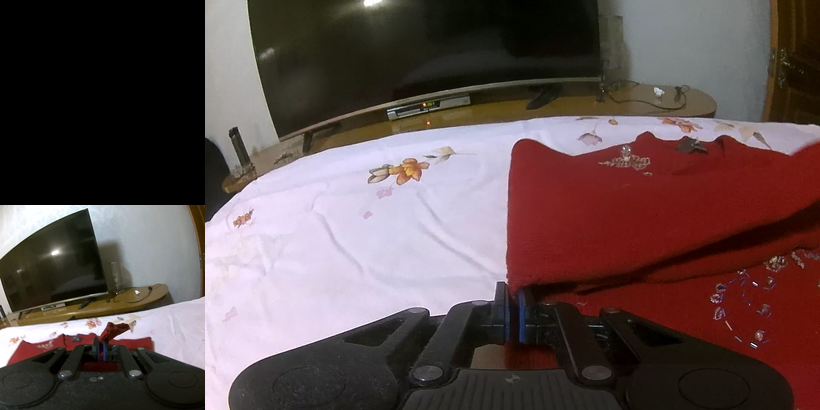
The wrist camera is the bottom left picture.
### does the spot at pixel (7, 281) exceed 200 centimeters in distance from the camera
nope

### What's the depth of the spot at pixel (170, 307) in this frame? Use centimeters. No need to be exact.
Approximately 41 centimeters.

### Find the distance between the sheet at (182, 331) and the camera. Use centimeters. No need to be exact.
It's 28 centimeters away.

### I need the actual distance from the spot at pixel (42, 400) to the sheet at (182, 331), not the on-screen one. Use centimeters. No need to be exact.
The distance is about 36 centimeters.

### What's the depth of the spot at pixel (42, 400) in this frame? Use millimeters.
About 33 millimeters.

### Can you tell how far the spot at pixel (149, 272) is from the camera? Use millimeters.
1010 millimeters from the camera.

